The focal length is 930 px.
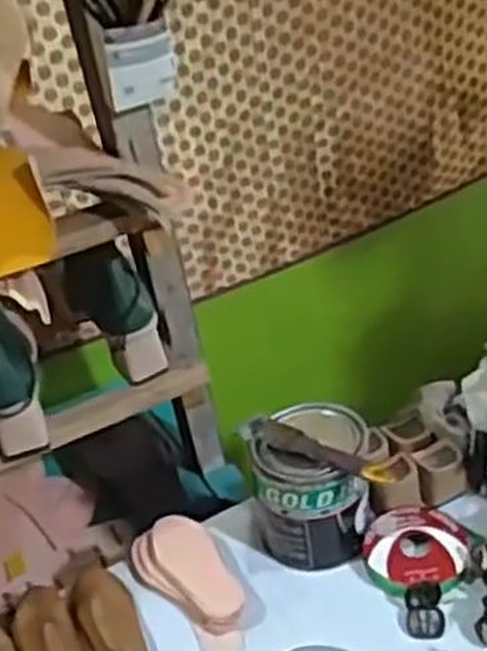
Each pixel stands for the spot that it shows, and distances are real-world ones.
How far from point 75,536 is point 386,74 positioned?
2.460ft

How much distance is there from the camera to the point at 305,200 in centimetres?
138.1

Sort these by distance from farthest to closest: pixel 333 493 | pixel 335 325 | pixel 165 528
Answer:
pixel 335 325 > pixel 165 528 > pixel 333 493

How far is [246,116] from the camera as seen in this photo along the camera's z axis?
1269 mm

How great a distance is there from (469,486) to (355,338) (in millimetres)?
584

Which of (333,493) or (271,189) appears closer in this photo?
(333,493)

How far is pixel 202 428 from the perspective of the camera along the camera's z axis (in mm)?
1143

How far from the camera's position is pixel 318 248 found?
1436mm

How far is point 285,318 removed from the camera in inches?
57.60

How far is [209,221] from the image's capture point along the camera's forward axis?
1.319m

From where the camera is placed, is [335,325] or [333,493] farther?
[335,325]

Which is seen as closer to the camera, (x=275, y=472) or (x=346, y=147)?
(x=275, y=472)

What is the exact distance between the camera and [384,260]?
145.1 cm

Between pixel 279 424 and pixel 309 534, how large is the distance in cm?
10.9

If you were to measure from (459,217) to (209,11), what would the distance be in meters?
0.477

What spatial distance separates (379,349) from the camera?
149.6 centimetres

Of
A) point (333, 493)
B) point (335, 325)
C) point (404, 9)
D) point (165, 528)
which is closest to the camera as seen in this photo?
point (333, 493)

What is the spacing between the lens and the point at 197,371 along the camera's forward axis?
981 millimetres

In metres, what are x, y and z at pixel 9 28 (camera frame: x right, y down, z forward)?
(-0.224, -0.281, 0.984)

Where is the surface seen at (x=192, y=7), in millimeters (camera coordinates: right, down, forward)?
(-57, -364, 1171)

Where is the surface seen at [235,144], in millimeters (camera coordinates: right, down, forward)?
(-8, -231, 1279)

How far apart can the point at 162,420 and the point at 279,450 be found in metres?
0.475

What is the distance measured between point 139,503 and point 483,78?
2.645 ft
